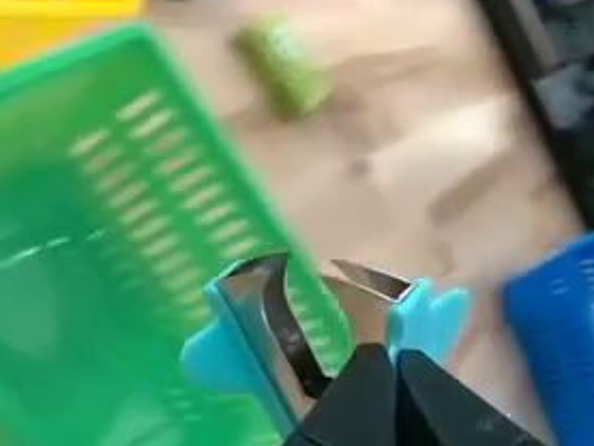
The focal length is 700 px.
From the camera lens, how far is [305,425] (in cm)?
7.8

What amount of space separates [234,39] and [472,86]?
314 millimetres

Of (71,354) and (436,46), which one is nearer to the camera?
(71,354)

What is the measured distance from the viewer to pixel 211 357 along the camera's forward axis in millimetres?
132

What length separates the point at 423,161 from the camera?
1.625 feet

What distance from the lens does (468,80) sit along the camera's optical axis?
619 millimetres

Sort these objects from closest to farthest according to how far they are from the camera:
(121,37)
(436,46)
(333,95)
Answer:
(121,37)
(333,95)
(436,46)

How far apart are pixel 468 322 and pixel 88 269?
277 millimetres

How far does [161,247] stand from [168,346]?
0.130 ft

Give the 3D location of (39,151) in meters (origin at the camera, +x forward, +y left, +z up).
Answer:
(0.240, 0.087, 0.024)

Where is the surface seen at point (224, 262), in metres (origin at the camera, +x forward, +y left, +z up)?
(0.243, 0.025, -0.014)

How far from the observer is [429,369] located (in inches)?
3.76

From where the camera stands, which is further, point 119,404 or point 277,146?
point 277,146

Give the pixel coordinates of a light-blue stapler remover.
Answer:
[288,329]

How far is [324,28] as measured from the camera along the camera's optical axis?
46.1 centimetres

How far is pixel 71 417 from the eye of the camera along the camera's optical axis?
0.227 meters

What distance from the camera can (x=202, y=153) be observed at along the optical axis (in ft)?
0.773

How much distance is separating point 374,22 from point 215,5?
0.177 meters
